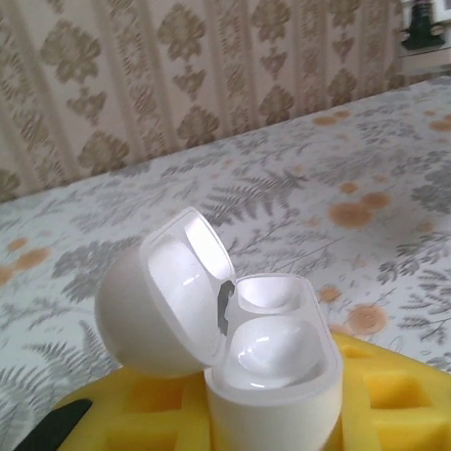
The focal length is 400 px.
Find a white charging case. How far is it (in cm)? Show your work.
Position in the image: (175, 313)
Edge pixels: (132, 247), (333, 429)
Size in pixels = √((333 - 132)² + (429 - 247)²) = 271 px
True size ≈ 3.9 cm
Distance from the camera = focal length × true size / size in pixels = 400 × 3.9 / 271 = 5.8 cm
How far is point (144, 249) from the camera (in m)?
0.062
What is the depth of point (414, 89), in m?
0.758
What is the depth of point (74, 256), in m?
0.403
